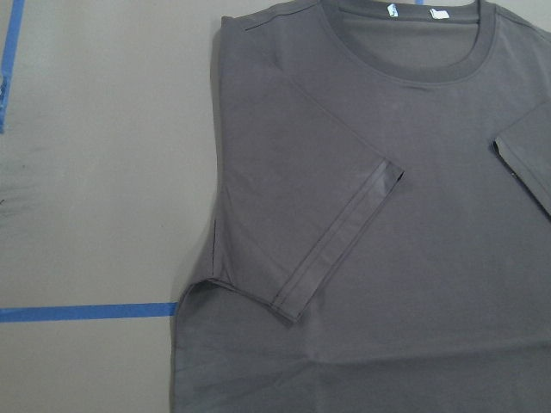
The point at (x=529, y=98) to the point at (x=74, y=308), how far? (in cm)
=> 47.1 cm
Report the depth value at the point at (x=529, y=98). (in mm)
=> 417 mm
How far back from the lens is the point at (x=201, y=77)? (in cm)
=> 36.8 cm
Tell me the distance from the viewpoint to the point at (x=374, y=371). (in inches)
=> 12.3 in
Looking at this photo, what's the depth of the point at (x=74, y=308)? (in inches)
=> 11.7 in
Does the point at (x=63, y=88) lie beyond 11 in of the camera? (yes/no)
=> yes
